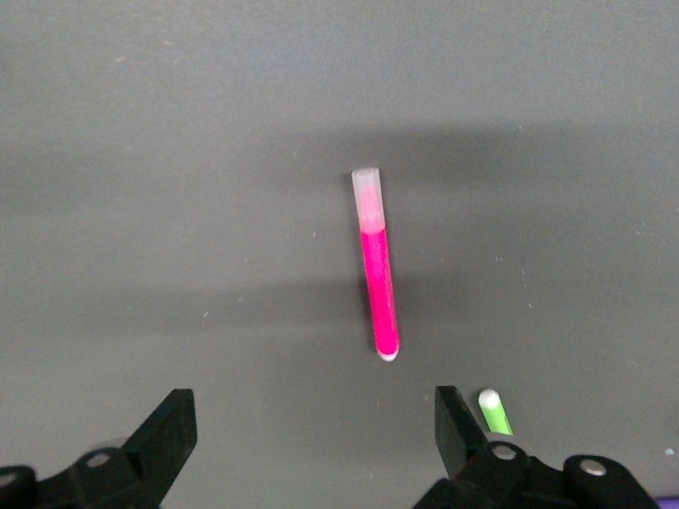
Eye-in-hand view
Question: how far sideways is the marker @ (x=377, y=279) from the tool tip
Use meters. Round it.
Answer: From here, 0.03 meters right.

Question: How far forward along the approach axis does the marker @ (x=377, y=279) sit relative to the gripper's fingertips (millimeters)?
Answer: 95 millimeters from the fingertips.

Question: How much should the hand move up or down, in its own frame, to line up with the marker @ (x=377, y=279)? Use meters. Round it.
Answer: Move 0.04 meters up.

